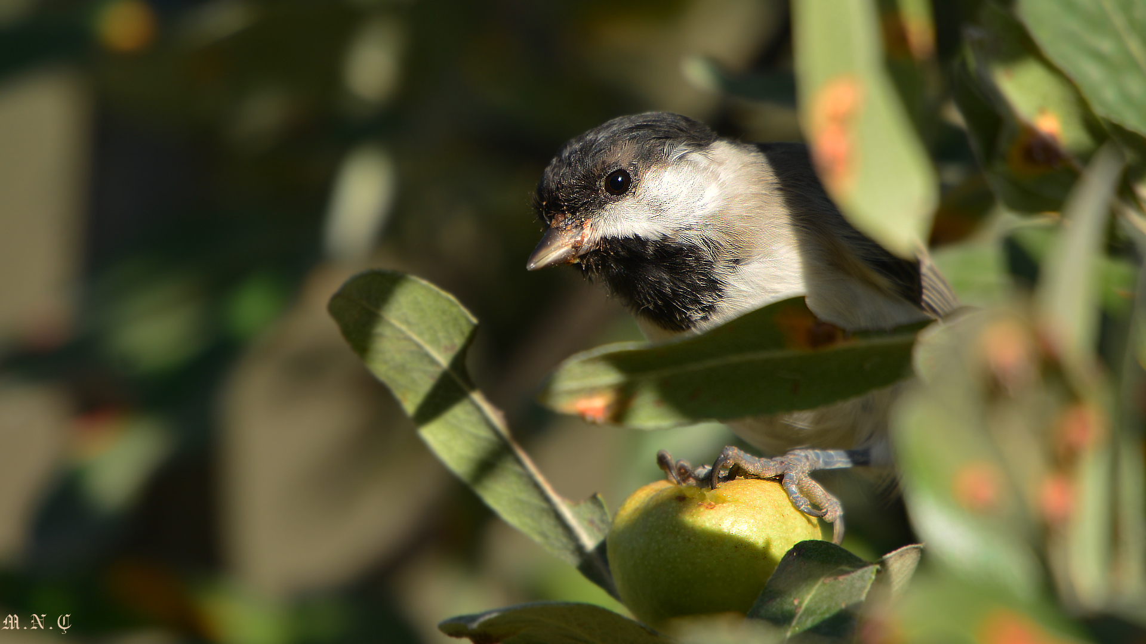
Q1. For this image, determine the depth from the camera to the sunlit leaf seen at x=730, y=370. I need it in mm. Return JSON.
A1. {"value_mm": 118}

